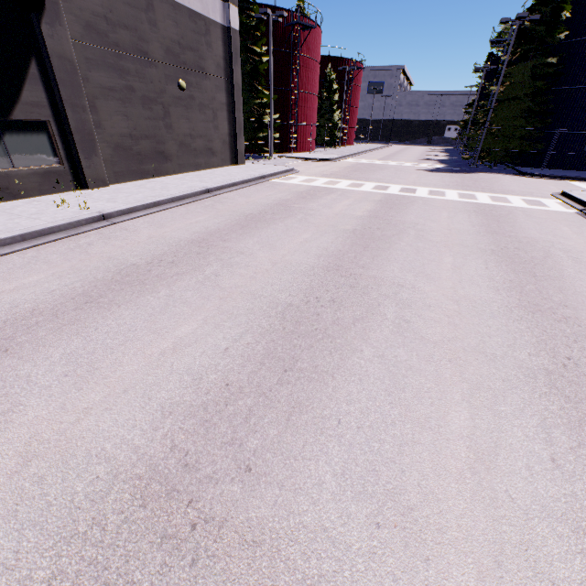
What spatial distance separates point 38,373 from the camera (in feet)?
11.8

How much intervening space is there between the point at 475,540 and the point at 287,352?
258 centimetres

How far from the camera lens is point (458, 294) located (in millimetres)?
5676

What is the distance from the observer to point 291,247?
7.62 metres

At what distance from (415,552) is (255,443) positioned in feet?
5.02

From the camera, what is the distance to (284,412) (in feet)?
10.5

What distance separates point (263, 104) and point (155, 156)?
47.0ft

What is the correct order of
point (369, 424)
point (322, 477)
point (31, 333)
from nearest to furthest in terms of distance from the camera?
point (322, 477) → point (369, 424) → point (31, 333)

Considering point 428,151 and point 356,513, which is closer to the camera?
point 356,513

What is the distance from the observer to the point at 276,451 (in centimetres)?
282

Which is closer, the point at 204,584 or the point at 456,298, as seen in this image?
the point at 204,584

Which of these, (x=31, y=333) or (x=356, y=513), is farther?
(x=31, y=333)

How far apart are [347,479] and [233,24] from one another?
76.1ft

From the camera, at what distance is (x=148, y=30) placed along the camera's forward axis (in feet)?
42.5

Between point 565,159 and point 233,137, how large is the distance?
27.7m

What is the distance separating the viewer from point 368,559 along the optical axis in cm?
213

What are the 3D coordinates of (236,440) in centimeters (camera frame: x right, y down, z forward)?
(-56, 146, 290)

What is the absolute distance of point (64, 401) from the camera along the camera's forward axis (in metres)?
3.25

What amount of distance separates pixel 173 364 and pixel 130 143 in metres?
13.6

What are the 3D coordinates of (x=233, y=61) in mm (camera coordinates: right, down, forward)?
(-3628, -14203, 18000)

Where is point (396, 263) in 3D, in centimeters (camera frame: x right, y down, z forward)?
(243, -70, 692)

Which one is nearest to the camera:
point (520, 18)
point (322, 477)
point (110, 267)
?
point (322, 477)

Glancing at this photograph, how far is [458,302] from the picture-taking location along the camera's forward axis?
5398 millimetres
